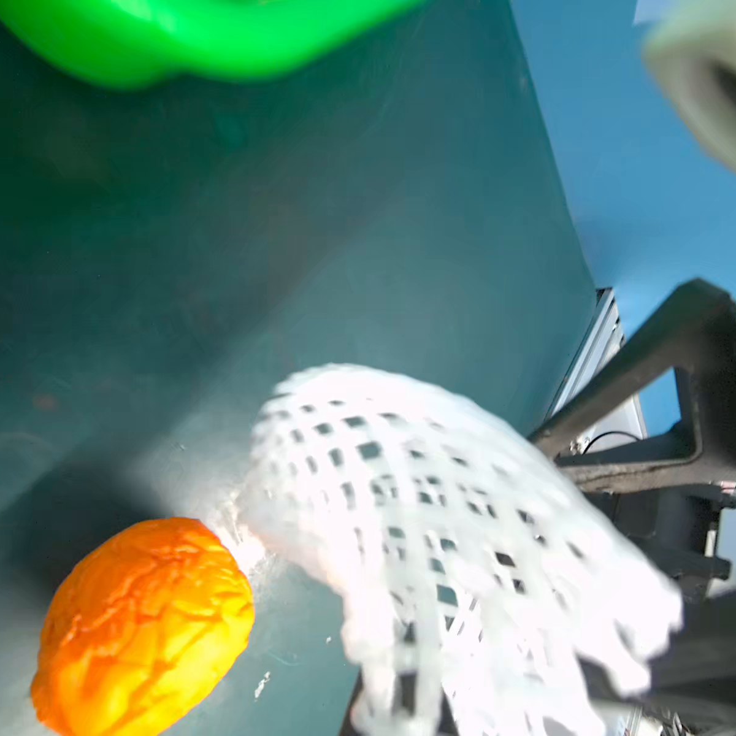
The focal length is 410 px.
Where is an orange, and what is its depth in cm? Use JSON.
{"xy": [149, 619], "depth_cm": 13.2}
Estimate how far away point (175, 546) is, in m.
0.15
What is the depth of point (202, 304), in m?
0.19
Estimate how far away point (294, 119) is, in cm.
21.9
